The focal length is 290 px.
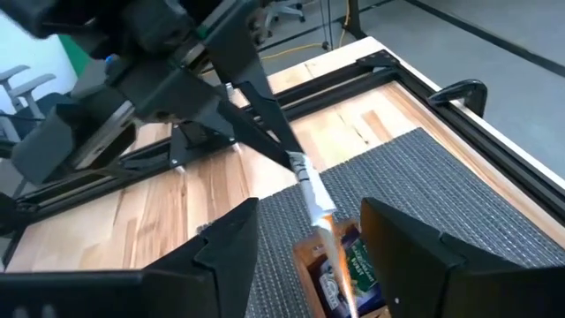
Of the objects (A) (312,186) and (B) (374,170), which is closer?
(A) (312,186)

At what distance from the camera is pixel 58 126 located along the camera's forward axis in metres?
0.120

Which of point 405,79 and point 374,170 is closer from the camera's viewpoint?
point 374,170

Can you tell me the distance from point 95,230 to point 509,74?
6.746ft

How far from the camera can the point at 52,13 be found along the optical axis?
100 millimetres

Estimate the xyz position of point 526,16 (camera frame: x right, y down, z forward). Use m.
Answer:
(1.606, -0.963, 1.895)

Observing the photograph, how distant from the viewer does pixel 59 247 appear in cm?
46.0

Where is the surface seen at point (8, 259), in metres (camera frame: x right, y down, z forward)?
(-0.467, 0.166, 0.475)

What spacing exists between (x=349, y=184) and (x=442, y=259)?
0.332 meters

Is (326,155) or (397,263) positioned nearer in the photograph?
(397,263)

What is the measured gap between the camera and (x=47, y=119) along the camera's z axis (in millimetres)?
122

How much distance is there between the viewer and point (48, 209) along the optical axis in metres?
0.518

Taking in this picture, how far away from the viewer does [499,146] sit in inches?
13.63

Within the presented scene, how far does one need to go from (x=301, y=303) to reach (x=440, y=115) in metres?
0.326

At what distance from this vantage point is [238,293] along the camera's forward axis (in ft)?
0.251

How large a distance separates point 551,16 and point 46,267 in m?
2.721

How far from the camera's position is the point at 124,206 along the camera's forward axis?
0.485m

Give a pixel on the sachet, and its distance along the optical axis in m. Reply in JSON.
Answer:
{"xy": [314, 199], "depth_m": 0.109}
